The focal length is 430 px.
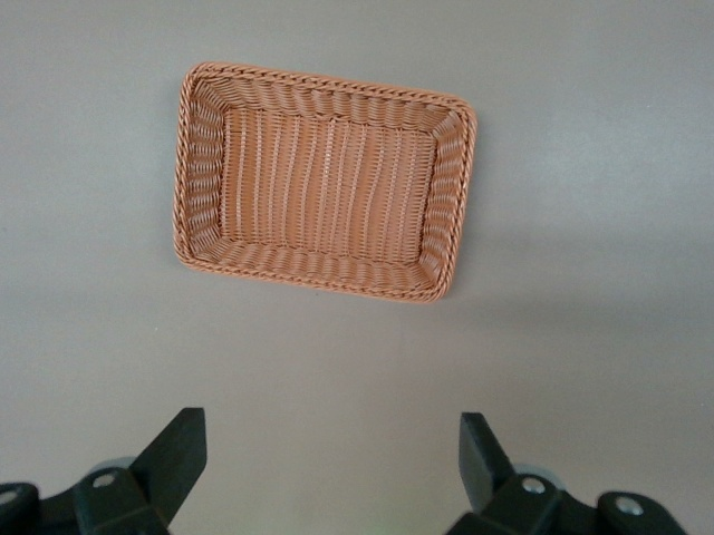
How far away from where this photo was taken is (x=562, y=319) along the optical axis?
589 millimetres

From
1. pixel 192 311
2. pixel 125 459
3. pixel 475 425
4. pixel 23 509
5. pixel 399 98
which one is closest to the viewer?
pixel 23 509

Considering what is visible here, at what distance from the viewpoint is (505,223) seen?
56.9cm

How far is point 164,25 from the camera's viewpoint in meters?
0.537

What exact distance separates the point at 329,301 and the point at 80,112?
0.408 meters

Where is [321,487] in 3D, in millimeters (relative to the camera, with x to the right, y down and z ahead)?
(-57, 320, 640)

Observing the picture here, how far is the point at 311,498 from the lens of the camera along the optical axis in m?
0.643

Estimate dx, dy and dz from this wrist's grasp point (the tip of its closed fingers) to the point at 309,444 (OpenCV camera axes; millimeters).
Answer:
(-64, 189, 464)

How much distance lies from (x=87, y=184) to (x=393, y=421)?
1.743 feet

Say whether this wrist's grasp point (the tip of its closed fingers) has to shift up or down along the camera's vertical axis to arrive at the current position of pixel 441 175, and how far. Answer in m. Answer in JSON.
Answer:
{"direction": "up", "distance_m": 0.183}

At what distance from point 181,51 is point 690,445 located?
2.883 feet

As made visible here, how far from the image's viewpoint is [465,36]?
53.2cm

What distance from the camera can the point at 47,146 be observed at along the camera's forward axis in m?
0.565

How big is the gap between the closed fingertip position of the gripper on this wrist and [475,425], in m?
0.056

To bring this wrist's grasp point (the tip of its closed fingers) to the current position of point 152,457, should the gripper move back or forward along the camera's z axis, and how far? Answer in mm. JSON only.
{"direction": "back", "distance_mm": 48}

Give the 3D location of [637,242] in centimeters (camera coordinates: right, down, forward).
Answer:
(36.8, -4.0, 56.9)

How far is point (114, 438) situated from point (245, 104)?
0.517 metres

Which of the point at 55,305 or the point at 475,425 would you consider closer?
the point at 475,425

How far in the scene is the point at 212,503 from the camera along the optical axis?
25.52 inches

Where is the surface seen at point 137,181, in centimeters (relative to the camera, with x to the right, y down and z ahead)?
(-29.6, -12.1, 57.1)

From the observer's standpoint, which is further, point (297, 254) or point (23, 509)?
point (297, 254)

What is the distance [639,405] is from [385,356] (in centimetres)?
36.8

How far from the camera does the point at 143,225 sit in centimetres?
58.1

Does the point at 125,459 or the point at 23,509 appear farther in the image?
the point at 125,459

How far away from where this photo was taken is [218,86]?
0.508 metres

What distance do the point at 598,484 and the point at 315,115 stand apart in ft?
2.153

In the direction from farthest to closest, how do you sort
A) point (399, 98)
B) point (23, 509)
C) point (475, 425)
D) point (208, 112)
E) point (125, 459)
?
point (125, 459) > point (208, 112) > point (399, 98) > point (475, 425) > point (23, 509)
